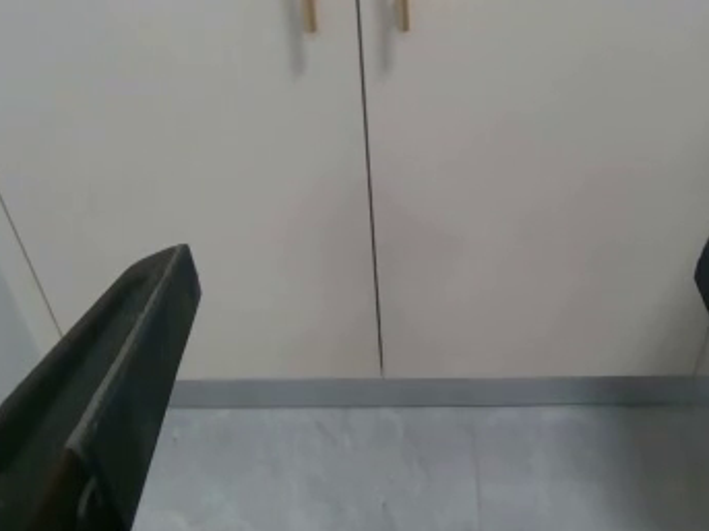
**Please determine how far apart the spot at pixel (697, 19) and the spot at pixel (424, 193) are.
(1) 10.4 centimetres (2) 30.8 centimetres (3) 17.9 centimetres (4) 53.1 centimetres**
(2) 30.8 centimetres

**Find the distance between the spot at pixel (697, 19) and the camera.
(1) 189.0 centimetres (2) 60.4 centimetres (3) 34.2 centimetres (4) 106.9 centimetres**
(2) 60.4 centimetres

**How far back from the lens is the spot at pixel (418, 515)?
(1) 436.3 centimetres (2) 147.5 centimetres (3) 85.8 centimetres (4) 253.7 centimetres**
(3) 85.8 centimetres

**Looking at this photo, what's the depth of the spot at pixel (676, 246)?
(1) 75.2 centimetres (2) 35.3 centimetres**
(1) 75.2 centimetres

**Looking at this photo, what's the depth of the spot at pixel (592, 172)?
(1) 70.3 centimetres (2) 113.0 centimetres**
(1) 70.3 centimetres

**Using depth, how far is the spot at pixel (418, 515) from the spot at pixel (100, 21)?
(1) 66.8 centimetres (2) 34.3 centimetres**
(1) 66.8 centimetres

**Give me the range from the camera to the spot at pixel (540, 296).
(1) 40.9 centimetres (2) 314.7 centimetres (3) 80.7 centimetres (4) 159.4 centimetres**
(3) 80.7 centimetres

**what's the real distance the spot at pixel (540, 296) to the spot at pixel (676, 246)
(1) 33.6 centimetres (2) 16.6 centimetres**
(2) 16.6 centimetres

